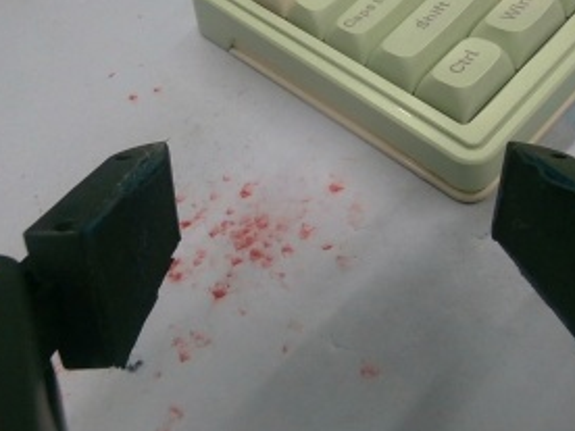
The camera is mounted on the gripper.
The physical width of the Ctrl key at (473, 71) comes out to 2 centimeters.
